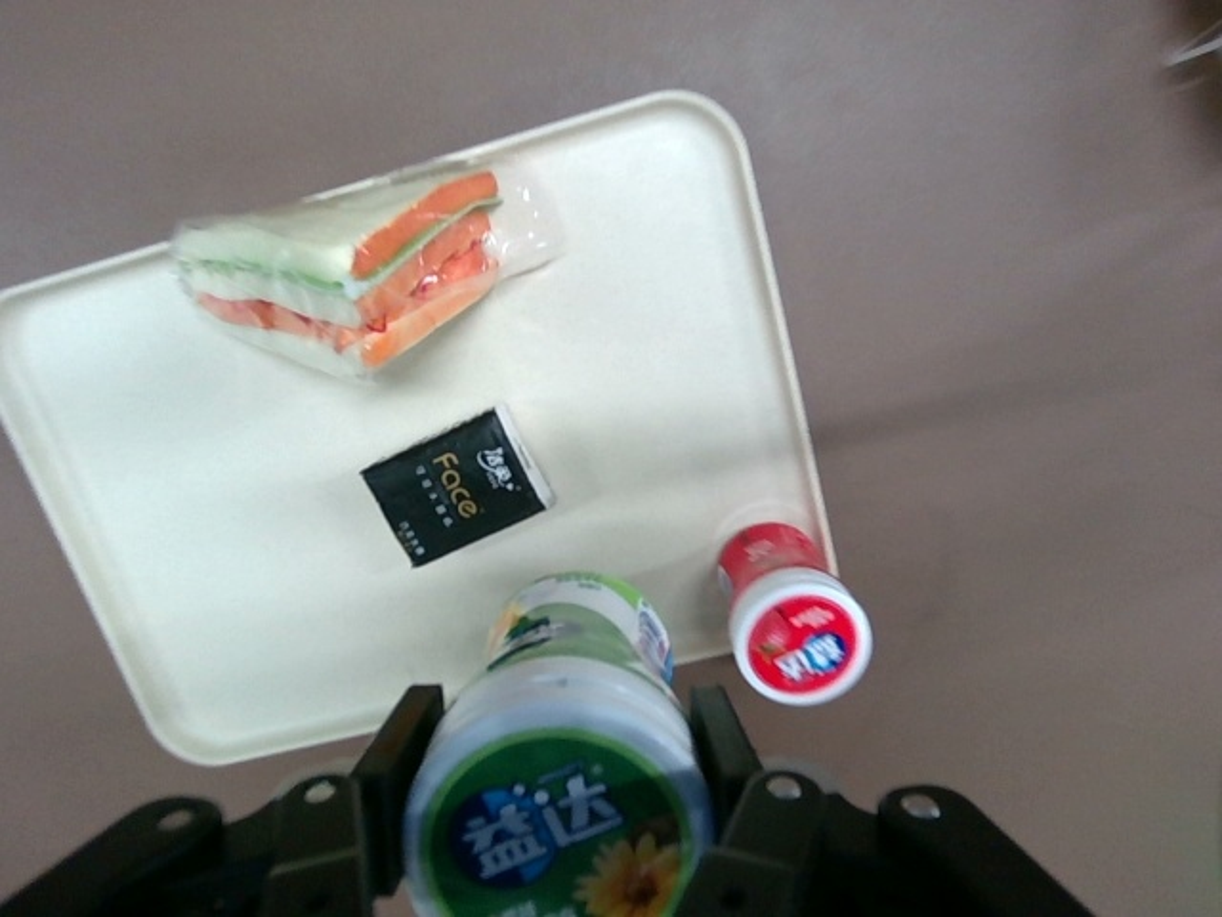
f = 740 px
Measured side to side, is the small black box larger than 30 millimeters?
Yes

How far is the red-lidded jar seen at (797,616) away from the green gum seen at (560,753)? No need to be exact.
195 millimeters

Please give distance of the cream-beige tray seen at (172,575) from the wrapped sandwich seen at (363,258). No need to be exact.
244 millimeters

